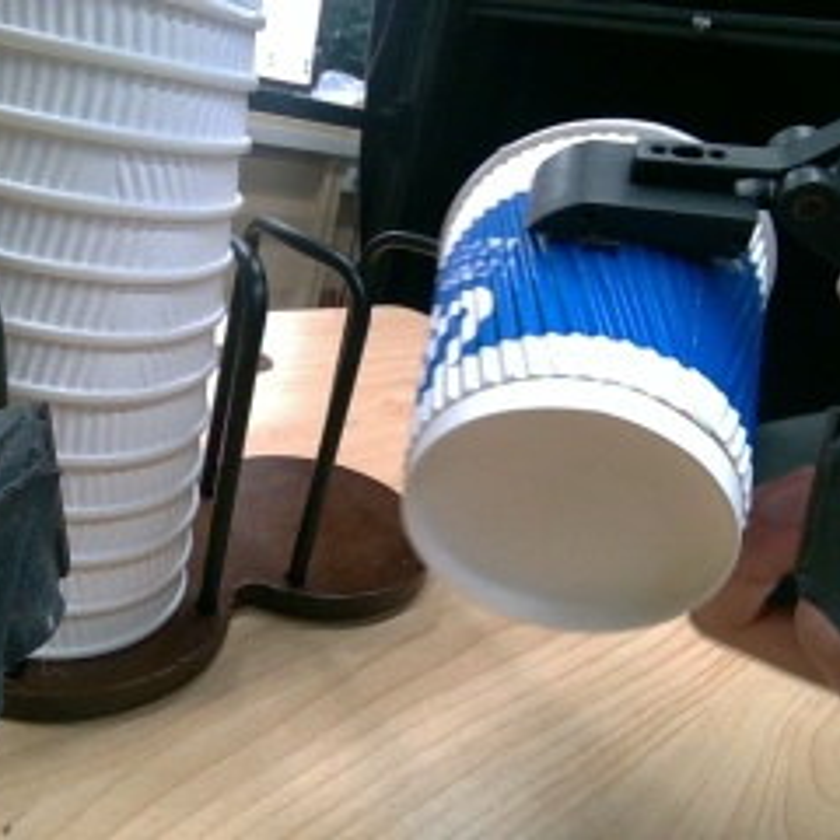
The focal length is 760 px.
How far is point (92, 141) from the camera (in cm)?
16.7
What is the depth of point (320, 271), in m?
2.063
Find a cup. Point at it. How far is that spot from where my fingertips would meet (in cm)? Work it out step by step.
Where the fingertips would meet: at (418, 470), depth ≈ 11.4 cm
Cup: at (579, 463), depth ≈ 11.7 cm
Ahead = object depth - fingertip depth = 11.7 - 11.4 = 0.3 cm
Right of the fingertips ≈ 2.5 cm
Down from the fingertips ≈ -0.1 cm
Straight-line distance = sqrt(ahead^2 + right^2 + down^2) = sqrt(0.3^2 + 2.5^2 + (-0.1)^2) = 2.5 cm
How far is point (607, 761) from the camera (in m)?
0.245
